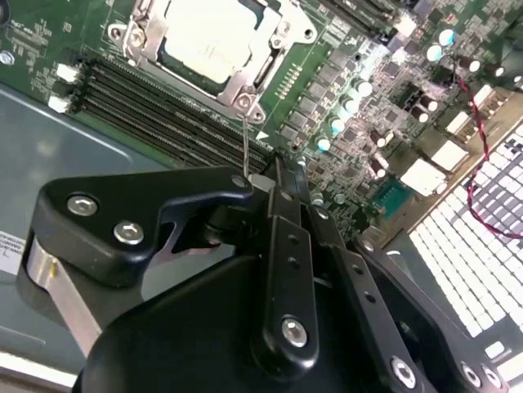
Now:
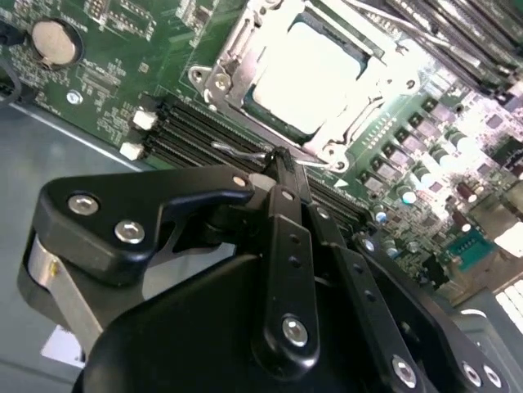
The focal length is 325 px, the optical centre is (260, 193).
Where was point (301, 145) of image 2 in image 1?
[216, 96]
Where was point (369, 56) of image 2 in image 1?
[264, 6]
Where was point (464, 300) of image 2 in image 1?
[387, 242]
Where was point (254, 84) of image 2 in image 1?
[165, 37]
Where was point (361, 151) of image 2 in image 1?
[275, 102]
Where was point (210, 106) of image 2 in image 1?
[129, 61]
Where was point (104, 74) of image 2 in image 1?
[32, 35]
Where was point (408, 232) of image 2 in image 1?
[333, 184]
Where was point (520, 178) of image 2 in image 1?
[421, 120]
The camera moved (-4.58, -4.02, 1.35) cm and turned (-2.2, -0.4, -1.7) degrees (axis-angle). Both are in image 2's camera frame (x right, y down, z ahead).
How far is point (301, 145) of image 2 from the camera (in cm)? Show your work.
Same point in image 1: (216, 96)
Lens distortion: small
Without the rotation = (216, 96) rotated by (2.2, 0.4, 1.7) degrees = (221, 81)
Shift in x = 221 - 301 = -80 px
Pixels from centre = 221 - 260 = -39 px
Depth = (focal length · move right - pixels from centre · move ahead) / shift = (325 · (-4.58) - (-39) · 1.35) / (-80) = (-1488.5 - (-52.65)) / (-80) = -1435.85 / (-80) = 17.9 cm
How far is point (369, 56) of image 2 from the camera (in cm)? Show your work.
Same point in image 1: (264, 6)
Lens distortion: small
Without the rotation = (264, 6) rotated by (2.2, 0.4, 1.7) degrees = (272, -11)
Shift in x = 272 - 369 = -97 px
Pixels from centre = 272 - 260 = 12 px
Depth = (focal length · move right - pixels from centre · move ahead) / shift = (325 · (-4.58) - 12 · 1.35) / (-97) = (-1488.5 - 16.2) / (-97) = -1504.7 / (-97) = 15.5 cm
